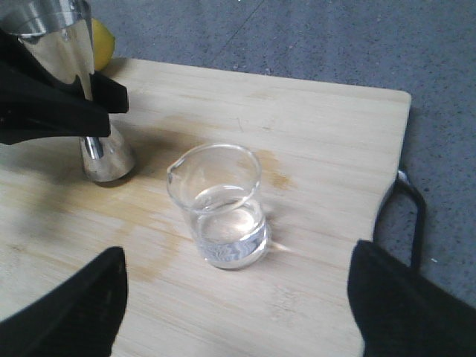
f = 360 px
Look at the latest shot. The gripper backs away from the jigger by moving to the right.
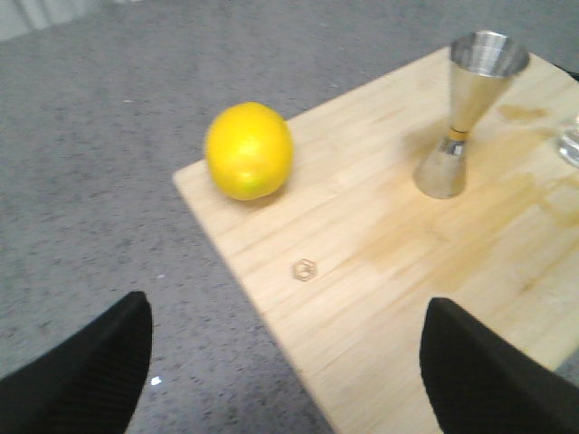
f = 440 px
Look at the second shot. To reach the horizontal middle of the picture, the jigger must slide left.
